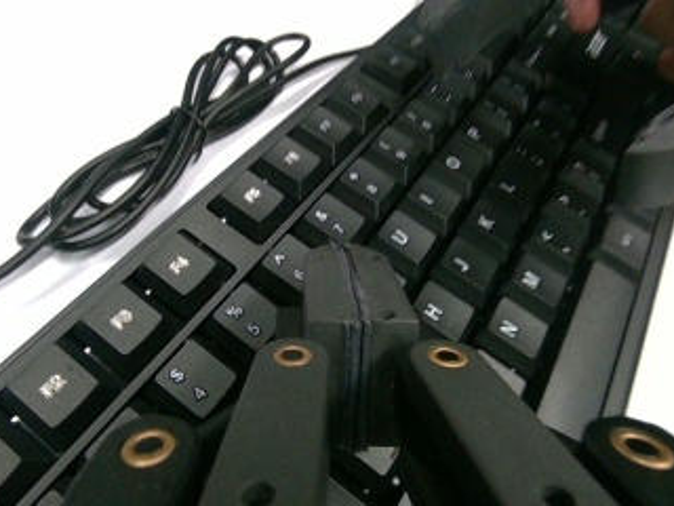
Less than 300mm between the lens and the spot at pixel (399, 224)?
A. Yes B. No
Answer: A
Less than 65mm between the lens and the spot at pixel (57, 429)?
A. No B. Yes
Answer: A
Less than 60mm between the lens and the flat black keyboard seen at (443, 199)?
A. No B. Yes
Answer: A
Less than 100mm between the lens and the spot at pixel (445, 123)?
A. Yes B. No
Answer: B
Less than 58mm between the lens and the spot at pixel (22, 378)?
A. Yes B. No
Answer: B
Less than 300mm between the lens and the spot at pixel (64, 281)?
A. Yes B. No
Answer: A
